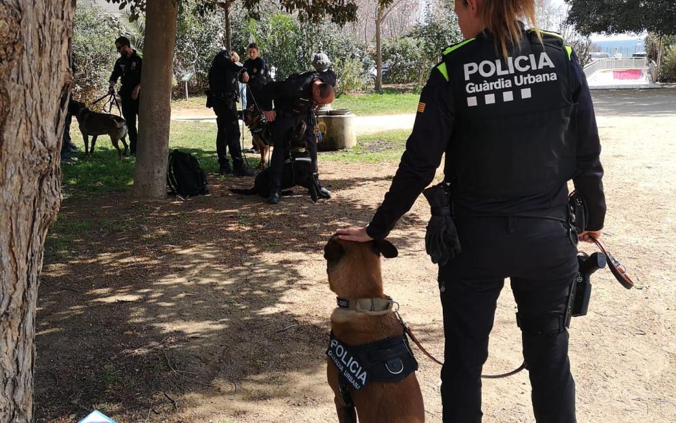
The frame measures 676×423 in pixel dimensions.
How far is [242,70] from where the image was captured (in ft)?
31.9

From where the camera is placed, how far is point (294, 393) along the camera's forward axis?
11.6 ft

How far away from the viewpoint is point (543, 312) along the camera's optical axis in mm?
2430

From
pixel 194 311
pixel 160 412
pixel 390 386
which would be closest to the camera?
pixel 390 386

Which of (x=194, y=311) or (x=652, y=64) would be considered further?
(x=652, y=64)

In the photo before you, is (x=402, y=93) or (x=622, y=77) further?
(x=622, y=77)

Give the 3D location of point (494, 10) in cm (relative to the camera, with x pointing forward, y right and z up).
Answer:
(226, 59, 76)

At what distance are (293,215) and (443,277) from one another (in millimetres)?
5096

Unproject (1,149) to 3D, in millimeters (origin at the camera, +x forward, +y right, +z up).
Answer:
(1905, -1073, 198)

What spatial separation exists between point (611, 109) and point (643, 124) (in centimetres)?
451

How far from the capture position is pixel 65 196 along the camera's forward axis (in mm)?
8531

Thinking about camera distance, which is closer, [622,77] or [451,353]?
[451,353]

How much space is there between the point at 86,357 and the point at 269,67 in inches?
766

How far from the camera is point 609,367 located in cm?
380

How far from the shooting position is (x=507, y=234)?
90.8 inches

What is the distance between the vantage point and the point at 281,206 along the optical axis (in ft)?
26.1

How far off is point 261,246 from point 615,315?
11.3ft

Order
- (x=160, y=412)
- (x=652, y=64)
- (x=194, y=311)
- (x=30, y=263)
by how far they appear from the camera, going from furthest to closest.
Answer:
(x=652, y=64) → (x=194, y=311) → (x=160, y=412) → (x=30, y=263)

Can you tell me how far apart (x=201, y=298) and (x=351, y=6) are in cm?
598

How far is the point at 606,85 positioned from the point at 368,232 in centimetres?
3199

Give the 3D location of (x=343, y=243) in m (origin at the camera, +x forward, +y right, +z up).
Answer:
(2.76, 0.03, -0.15)

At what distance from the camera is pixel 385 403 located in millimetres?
2461

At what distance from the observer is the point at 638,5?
2683 cm
